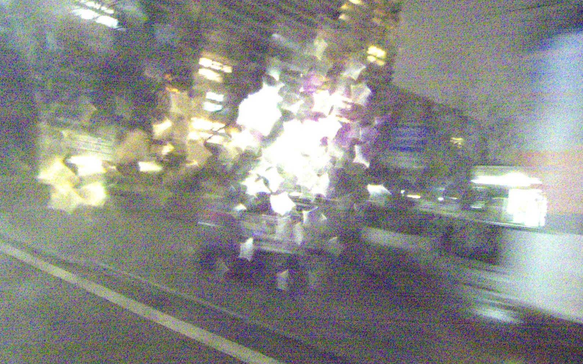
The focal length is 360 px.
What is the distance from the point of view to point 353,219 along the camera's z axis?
11.9 metres

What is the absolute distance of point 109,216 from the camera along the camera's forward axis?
33.0 feet

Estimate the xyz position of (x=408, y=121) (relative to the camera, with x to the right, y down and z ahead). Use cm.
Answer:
(249, -124, 782)

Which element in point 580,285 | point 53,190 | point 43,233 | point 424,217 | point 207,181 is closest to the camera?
point 580,285

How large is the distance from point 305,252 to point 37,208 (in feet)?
28.4

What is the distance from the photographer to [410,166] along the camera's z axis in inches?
305

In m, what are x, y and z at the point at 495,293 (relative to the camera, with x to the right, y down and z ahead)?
(3.85, 2.04, 6.97)

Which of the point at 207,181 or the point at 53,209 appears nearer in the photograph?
the point at 53,209

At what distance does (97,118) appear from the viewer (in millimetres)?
30310

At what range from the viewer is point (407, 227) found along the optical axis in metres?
11.3

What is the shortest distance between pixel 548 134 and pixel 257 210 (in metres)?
4.18

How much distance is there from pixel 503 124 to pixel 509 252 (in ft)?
17.9

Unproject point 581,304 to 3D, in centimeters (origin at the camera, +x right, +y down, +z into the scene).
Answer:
(352, 144, 452)

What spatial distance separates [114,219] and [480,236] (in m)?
12.9

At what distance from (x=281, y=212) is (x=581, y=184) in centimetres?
393

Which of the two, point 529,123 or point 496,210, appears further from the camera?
point 496,210

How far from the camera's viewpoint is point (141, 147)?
32716 mm

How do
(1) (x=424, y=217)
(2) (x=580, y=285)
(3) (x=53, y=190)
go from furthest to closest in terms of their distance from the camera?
(3) (x=53, y=190) > (1) (x=424, y=217) > (2) (x=580, y=285)

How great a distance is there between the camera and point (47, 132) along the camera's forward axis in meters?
13.0

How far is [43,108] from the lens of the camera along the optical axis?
1291 centimetres

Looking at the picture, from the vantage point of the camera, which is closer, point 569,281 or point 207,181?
point 569,281

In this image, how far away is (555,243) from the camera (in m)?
4.78

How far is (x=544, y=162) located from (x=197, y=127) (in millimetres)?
29982
